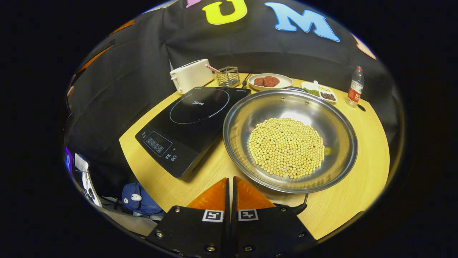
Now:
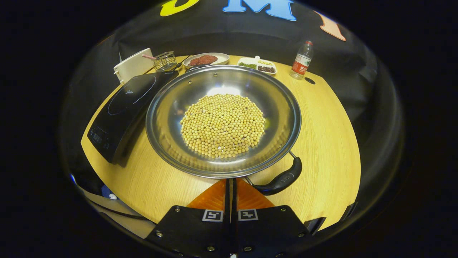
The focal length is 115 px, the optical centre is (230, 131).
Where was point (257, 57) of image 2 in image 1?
[315, 82]
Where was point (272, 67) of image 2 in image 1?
[332, 94]
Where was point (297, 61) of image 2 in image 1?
[353, 89]
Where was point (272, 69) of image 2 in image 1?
[332, 97]
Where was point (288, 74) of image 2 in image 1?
[345, 101]
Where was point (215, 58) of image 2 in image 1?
[278, 81]
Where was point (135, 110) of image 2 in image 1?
[213, 124]
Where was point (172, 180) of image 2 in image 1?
hidden
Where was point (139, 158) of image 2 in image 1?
[213, 176]
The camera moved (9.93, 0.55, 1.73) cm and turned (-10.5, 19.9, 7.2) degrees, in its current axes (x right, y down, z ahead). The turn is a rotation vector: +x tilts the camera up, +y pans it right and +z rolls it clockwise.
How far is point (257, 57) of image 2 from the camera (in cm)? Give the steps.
Same point in image 1: (315, 82)
Lens distortion: too large to triangulate
Depth ≈ 43.2 cm
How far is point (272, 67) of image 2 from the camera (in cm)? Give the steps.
Same point in image 1: (332, 94)
Lens distortion: too large to triangulate
Depth ≈ 38.5 cm
